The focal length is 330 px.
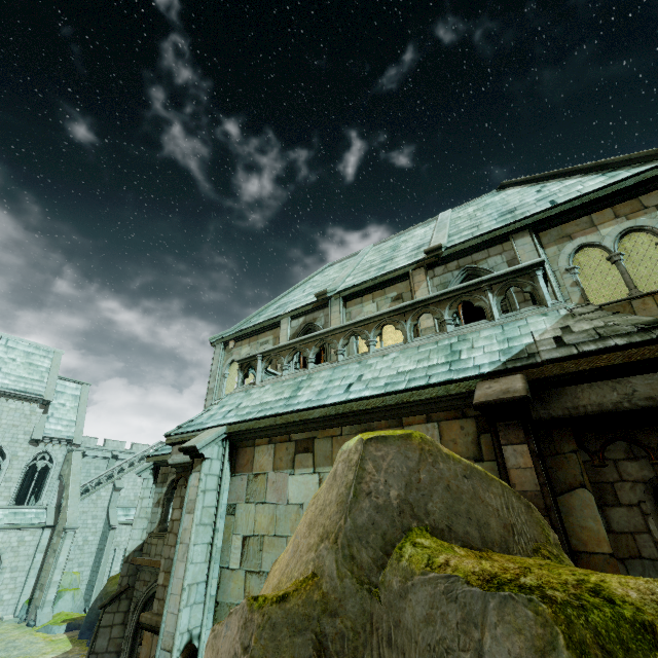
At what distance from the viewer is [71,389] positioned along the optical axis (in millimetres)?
33219

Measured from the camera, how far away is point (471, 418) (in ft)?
18.4

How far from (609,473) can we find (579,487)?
427mm

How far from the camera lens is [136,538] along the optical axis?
12406mm

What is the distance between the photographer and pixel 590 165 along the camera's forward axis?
36.0 ft

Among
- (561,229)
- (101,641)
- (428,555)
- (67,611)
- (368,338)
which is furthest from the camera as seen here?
(67,611)

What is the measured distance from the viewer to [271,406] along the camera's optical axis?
27.0ft

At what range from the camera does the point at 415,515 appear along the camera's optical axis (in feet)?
11.1

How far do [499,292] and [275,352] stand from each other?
655cm

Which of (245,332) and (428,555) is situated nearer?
(428,555)

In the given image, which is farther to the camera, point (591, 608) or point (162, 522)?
point (162, 522)

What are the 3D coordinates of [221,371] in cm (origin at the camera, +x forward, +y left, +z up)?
(1563, 511, -203)

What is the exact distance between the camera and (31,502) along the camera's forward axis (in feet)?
96.2

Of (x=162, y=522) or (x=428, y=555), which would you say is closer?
(x=428, y=555)

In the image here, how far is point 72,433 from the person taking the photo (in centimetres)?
3062

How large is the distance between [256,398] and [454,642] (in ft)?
25.3

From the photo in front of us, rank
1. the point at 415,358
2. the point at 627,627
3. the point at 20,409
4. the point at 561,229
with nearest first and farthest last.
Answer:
the point at 627,627
the point at 415,358
the point at 561,229
the point at 20,409

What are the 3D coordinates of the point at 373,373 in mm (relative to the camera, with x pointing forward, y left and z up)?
(7375, -1003, -1003)

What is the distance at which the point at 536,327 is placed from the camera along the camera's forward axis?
6012 millimetres

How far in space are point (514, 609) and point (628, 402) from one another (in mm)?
3861

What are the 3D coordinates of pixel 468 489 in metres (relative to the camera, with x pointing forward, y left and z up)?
(3.59, -1.52, -1.75)

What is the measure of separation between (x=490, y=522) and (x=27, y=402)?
38.0m

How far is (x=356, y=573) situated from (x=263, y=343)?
1212 cm
